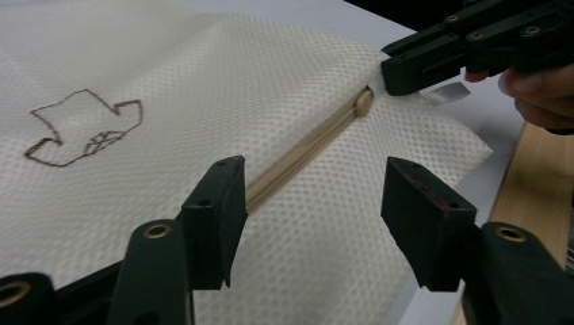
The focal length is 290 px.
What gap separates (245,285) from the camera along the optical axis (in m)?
0.11

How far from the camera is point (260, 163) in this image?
0.14m

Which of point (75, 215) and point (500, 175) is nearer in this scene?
point (75, 215)

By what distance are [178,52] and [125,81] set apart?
5.1cm

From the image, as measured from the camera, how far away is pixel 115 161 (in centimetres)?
17.0

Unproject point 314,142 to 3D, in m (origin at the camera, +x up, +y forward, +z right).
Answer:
(0.011, 0.157, 0.015)

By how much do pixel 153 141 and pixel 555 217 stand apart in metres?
0.27

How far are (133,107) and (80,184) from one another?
69 mm

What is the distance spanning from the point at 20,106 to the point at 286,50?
0.585 feet

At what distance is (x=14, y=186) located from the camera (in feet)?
0.51

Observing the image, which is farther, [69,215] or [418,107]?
[418,107]

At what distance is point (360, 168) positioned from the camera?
160 mm

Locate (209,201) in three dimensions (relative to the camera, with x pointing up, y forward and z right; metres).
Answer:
(-0.009, 0.073, -0.019)

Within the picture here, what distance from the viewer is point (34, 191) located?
15.5 cm

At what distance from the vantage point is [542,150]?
9.67 inches

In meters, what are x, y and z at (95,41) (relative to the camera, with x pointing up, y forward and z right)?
(0.104, 0.250, -0.165)

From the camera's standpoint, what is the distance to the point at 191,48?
0.813ft

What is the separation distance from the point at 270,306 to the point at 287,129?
82mm

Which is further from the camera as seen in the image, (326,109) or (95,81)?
(95,81)

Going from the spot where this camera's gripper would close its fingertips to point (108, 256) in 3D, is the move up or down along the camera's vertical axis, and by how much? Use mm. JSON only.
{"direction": "down", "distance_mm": 26}

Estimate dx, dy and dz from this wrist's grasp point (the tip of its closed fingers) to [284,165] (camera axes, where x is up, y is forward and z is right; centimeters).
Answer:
(0.6, 3.3, -1.1)

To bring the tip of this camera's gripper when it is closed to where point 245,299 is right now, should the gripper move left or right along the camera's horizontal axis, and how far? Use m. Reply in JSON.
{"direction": "left", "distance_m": 0.025}

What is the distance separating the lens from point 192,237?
7.2 cm

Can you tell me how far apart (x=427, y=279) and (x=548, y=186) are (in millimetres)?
214

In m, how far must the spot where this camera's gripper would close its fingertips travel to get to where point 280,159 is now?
0.04
